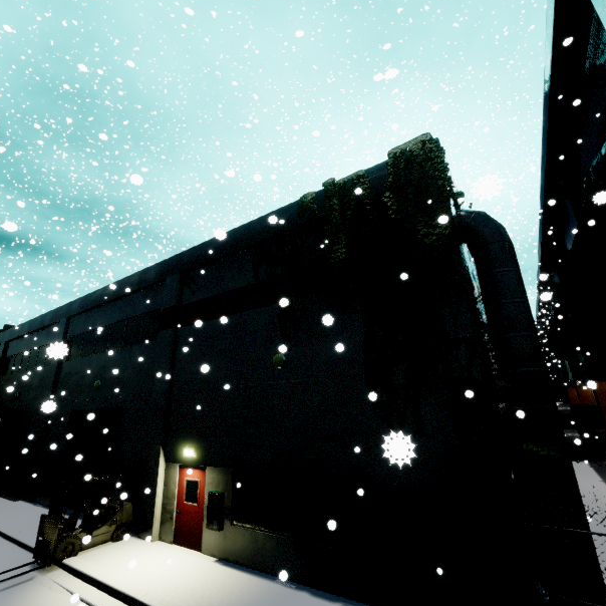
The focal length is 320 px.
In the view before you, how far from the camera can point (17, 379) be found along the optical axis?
22851 millimetres

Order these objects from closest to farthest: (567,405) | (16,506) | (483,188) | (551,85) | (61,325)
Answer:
(483,188), (551,85), (16,506), (61,325), (567,405)

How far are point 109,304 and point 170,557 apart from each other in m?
12.6

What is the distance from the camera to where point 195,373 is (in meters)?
12.2

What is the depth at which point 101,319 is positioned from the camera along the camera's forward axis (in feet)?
58.1

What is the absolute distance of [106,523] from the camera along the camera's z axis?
36.7ft

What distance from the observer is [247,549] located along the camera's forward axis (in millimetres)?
9182

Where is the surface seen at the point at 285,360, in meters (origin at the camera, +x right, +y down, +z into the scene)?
(-0.53, 1.74, 9.86)

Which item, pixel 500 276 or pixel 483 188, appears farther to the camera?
pixel 500 276

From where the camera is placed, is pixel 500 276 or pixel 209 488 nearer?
pixel 500 276

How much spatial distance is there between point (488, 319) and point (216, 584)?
9674 millimetres

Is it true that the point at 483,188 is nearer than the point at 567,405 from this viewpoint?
Yes

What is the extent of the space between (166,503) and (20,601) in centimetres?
391

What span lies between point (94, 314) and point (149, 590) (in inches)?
570

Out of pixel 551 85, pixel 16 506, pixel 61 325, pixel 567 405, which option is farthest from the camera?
pixel 567 405

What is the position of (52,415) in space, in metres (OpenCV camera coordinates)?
(-13.99, 6.28, 18.32)

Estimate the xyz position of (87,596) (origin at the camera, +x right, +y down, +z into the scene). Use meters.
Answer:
(-5.46, 7.44, 8.38)

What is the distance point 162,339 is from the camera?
537 inches

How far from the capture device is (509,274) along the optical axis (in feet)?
26.1

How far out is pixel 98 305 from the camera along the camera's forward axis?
59.2ft

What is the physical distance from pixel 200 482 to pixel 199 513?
889 millimetres

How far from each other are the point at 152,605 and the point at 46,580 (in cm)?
437

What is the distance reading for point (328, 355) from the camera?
359 inches
